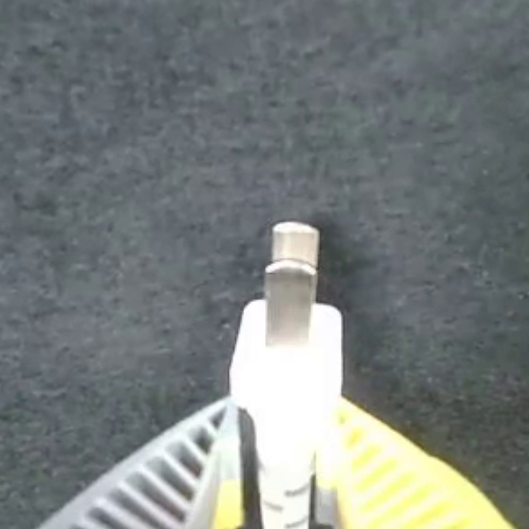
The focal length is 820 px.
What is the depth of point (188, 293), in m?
0.129
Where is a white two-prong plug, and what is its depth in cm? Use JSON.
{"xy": [284, 387], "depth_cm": 11.4}
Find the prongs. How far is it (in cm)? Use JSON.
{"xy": [291, 278], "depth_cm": 11.0}
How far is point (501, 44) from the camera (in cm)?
11.3
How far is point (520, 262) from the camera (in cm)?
12.7
